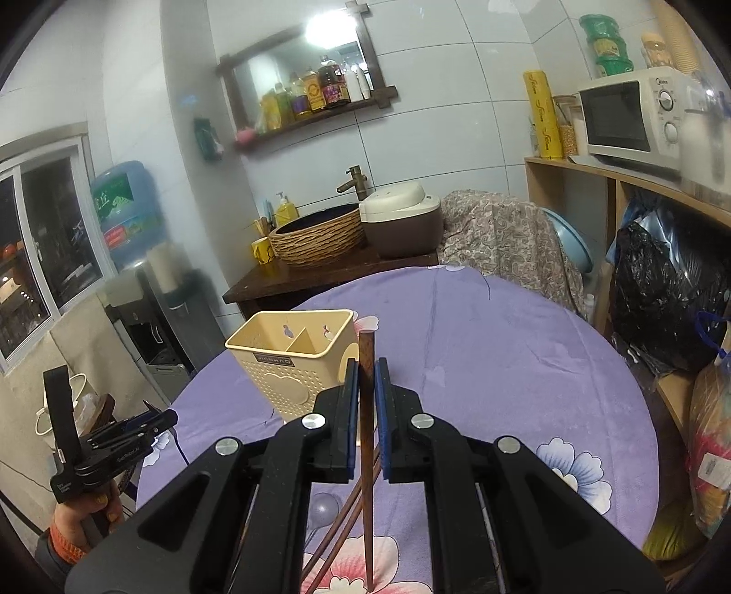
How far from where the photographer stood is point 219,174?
101.5 cm

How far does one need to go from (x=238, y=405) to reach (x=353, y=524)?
11.21 inches

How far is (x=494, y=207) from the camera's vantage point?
27.45 inches

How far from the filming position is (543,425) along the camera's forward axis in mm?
245

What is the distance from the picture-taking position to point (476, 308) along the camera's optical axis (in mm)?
475

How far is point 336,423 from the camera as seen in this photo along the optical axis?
3.15 inches

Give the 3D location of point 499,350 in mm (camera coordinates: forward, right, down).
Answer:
(374, 195, 79)

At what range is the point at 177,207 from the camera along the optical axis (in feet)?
2.924

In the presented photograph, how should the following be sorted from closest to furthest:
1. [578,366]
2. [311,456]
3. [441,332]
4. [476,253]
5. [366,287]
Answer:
[311,456] → [578,366] → [441,332] → [366,287] → [476,253]

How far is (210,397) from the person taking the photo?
17.49 inches

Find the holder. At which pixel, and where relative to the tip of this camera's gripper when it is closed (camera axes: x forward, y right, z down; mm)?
(297, 361), offset (118, -63, 24)

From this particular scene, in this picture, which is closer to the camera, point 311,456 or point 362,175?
point 311,456

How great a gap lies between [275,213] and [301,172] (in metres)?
0.222

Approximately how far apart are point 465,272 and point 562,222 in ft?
1.914

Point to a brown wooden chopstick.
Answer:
(367, 439)

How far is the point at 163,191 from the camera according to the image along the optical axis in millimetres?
861

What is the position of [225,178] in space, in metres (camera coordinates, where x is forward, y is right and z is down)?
(1.049, -0.619, -0.515)

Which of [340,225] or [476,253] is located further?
[340,225]

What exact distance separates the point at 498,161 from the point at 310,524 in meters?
1.310
